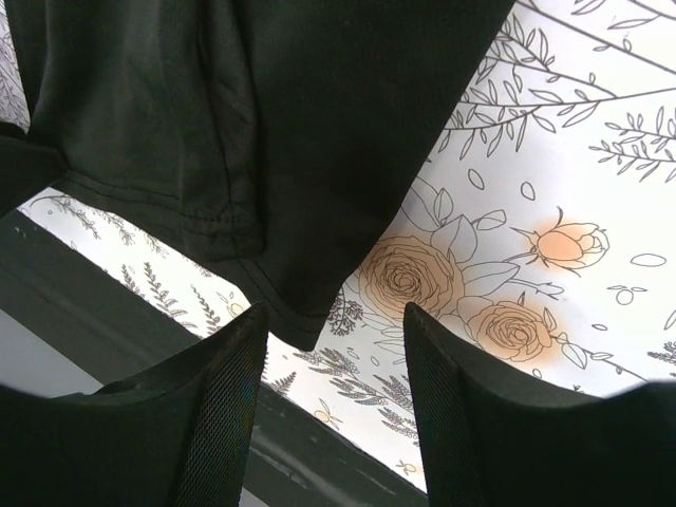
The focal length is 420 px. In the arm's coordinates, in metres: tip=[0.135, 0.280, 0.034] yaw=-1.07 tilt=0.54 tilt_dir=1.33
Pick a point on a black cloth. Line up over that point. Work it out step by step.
Black cloth: at (261, 132)
Where the gripper would land: (357, 281)
Offset right in the picture: about -0.029 m
Offset up in the picture: about 0.059 m
Picture right, in the arm's axes = (cos(yaw), sin(yaw)) = (cos(-1.07), sin(-1.07)) = (0.480, -0.877)
Picture up, in the arm's axes = (-sin(yaw), cos(yaw)) = (0.877, 0.480)
Move = offset right * picture right + offset up * picture up = -0.029 * (0.480, -0.877) + 0.059 * (0.877, 0.480) = (0.038, 0.054) m
New position = tip + move = (0.135, 0.280) + (0.038, 0.054) = (0.173, 0.334) m
Length of the move = sqrt(0.038^2 + 0.054^2) = 0.066 m
Already lined up (within 0.02 m)? 0.066 >= 0.02, so no
